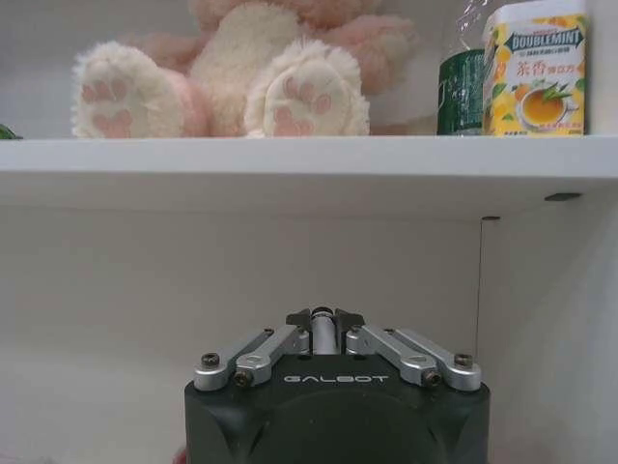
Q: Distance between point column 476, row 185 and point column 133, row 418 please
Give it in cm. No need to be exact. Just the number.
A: 47
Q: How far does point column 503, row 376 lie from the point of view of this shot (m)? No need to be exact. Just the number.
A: 0.29
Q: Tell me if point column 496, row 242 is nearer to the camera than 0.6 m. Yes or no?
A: Yes
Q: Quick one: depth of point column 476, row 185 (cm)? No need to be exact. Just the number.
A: 18
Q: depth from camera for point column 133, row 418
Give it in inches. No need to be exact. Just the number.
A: 18
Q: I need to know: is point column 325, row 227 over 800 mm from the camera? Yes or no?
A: No
